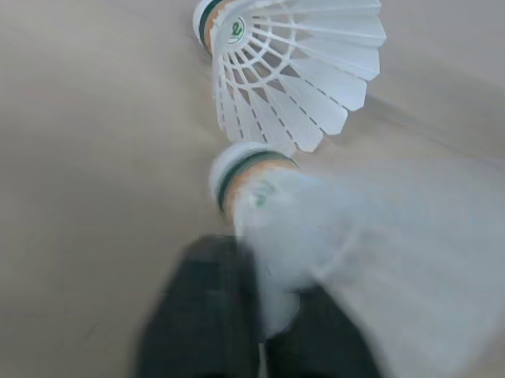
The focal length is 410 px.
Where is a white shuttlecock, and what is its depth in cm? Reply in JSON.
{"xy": [294, 46], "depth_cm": 17.2}
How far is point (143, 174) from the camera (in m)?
0.137
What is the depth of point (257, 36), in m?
0.182
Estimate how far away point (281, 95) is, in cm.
17.5
